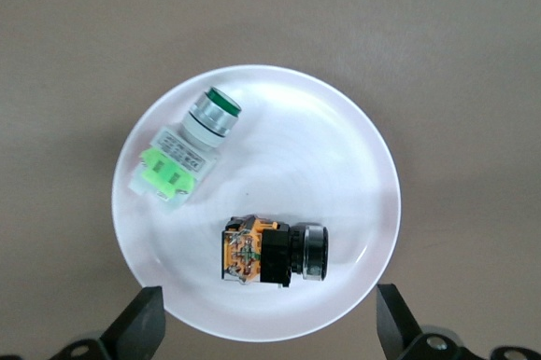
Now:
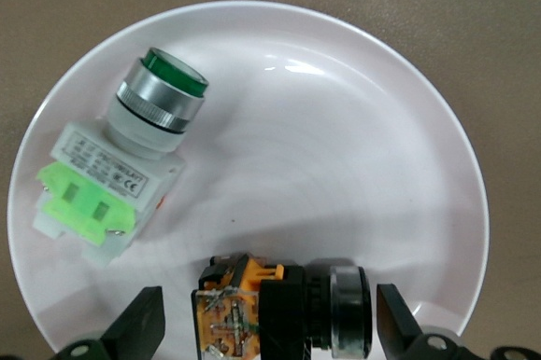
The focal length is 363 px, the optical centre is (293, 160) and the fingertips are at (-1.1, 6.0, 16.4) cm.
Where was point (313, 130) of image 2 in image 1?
[301, 141]
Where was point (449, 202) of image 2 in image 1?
[381, 191]
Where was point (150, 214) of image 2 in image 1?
[199, 185]
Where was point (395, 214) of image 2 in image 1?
[348, 196]
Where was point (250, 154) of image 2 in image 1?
[261, 152]
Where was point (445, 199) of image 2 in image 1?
[379, 188]
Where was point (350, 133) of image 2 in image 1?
[323, 145]
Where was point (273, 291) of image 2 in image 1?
[270, 234]
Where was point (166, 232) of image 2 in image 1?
[204, 199]
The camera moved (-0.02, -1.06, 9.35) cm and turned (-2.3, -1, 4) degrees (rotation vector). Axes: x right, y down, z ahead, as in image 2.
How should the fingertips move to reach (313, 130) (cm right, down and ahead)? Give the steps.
Same point in image 1: (301, 141)
Lens distortion: small
Corrected for the turn = (301, 141) rotated by (2.3, 1, -4) degrees = (306, 126)
Parallax in x = 306 - 313 = -7 px, too small to triangulate
Estimated depth ~ 14.5 cm
Right of the camera = (x - centre x) * depth / focal length = (313 - 293) * 14.5 / 363 = 0.8 cm
Down from the camera = (y - centre y) * depth / focal length = (130 - 160) * 14.5 / 363 = -1.2 cm
Offset = (right, down, depth) - fingertips = (0.8, -1.2, 14.5) - (-1.1, 6.0, 16.4) = (1.9, -7.2, -1.9) cm
Between the fingers? no
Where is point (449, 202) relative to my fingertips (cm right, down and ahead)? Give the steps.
Same point in image 1: (381, 191)
Lens distortion: small
Corrected for the turn = (381, 191) rotated by (2.3, 1, -4) degrees = (389, 170)
Parallax in x = 389 - 449 = -60 px
Pixels from centre = 389 - 293 = 96 px
Depth = (focal length * move right - pixels from centre * move ahead) / parallax = (363 * (-0.02) - 96 * 9.35) / (-60) = (-7.26 - 897.6) / (-60) = -904.86 / (-60) = 15.1 cm
Right of the camera = (x - centre x) * depth / focal length = (449 - 293) * 15.1 / 363 = 6.5 cm
Down from the camera = (y - centre y) * depth / focal length = (202 - 160) * 15.1 / 363 = 1.7 cm
Offset = (right, down, depth) - fingertips = (6.5, 1.7, 15.1) - (-1.1, 6.0, 16.4) = (7.6, -4.3, -1.3) cm
Between the fingers? no
